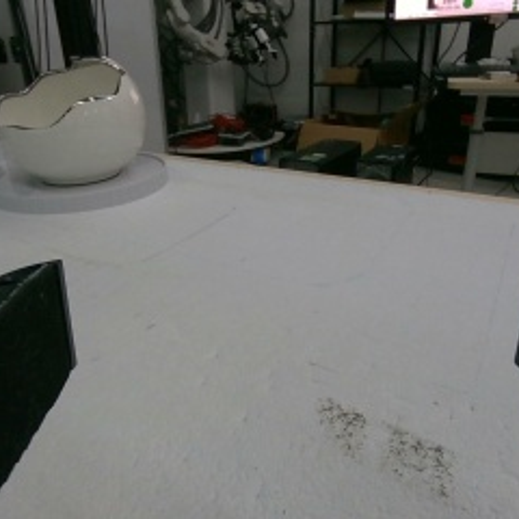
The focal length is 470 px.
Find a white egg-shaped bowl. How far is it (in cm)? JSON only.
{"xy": [70, 124], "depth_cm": 37.3}
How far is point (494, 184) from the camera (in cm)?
203.7
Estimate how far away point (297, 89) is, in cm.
280.2
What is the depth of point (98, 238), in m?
0.34
